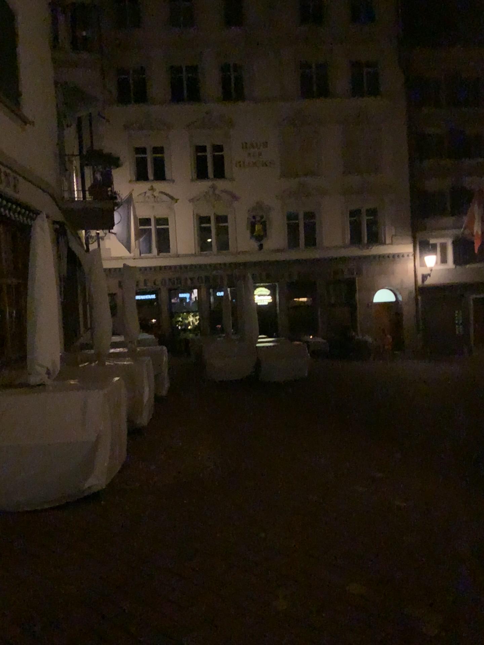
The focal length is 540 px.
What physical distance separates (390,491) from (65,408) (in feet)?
9.32

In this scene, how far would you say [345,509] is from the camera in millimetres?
4266

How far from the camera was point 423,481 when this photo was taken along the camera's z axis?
492cm

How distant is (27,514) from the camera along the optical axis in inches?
160

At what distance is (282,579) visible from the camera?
10.3 ft

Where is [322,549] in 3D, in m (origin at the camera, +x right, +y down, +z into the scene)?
(0.54, 1.55, 3.55)

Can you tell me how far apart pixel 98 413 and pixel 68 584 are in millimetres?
1436

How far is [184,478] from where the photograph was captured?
16.2ft

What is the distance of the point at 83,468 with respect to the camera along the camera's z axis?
13.9ft

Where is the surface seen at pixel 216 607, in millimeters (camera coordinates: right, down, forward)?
(-128, 1542, 2830)

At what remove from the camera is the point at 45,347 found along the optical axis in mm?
4695

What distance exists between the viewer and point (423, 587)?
10.2 feet

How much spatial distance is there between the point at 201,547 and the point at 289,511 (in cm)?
91

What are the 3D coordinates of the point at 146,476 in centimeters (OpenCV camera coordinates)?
(-88, 150, 499)

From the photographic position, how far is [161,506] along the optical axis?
4.25m
